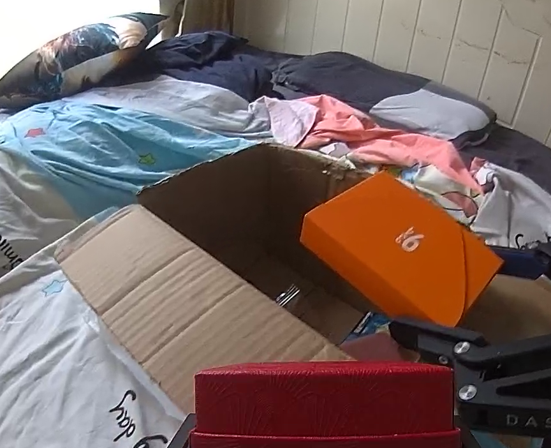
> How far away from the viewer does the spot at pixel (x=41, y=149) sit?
About 54.3 cm
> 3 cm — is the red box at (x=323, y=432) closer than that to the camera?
No
